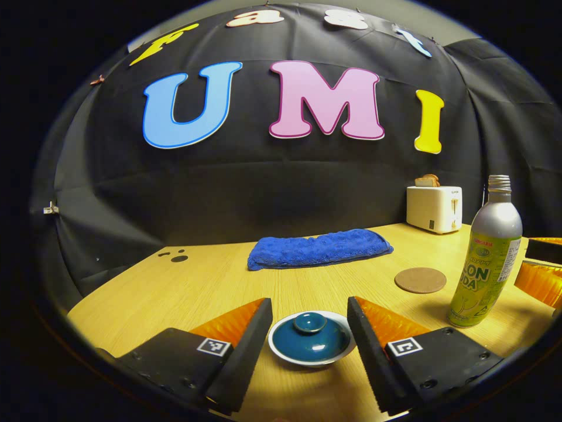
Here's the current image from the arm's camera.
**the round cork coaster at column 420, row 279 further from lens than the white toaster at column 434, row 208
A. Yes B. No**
B

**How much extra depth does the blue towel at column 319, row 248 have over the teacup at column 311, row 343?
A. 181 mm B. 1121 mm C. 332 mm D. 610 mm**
C

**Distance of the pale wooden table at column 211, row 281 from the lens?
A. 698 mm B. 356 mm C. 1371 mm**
B

